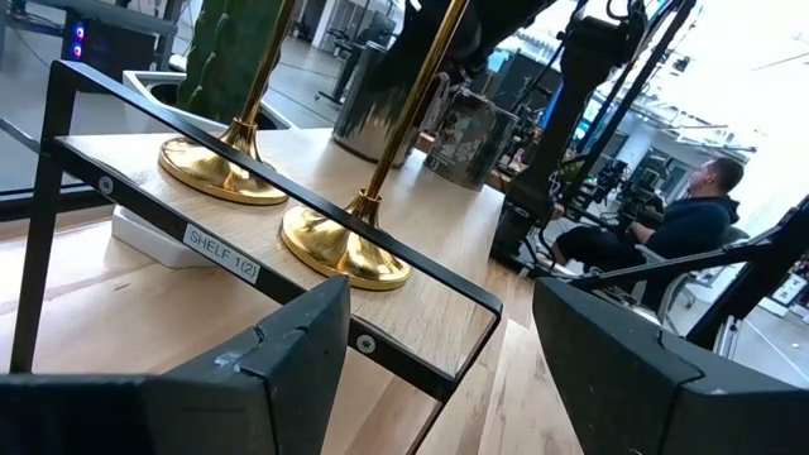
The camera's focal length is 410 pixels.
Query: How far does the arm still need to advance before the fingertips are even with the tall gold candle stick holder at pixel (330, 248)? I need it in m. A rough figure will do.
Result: 0.07 m.
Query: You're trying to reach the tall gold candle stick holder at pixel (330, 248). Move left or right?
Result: Left.
